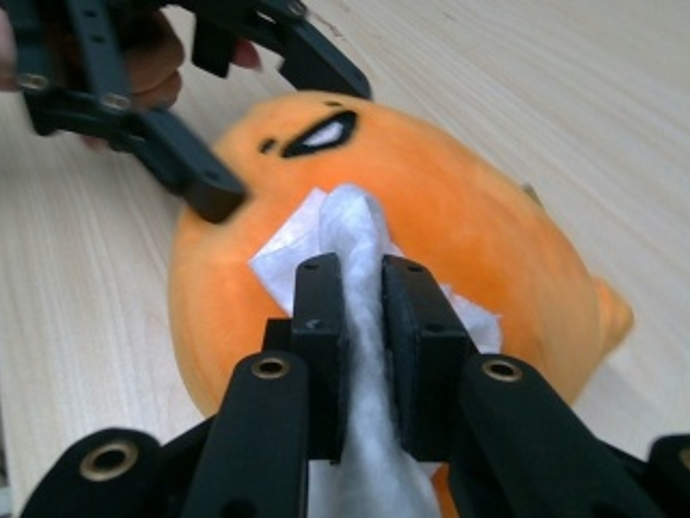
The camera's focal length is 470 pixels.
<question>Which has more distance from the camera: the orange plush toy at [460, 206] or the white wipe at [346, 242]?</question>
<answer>The orange plush toy</answer>
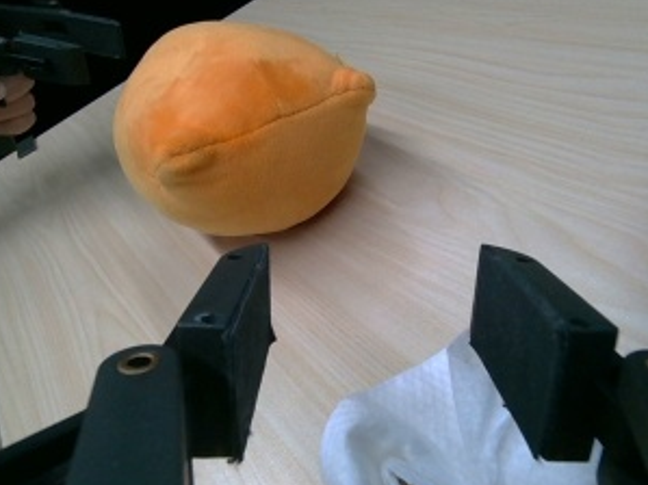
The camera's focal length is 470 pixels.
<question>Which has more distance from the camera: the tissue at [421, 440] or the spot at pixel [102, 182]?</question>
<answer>The spot at pixel [102, 182]</answer>
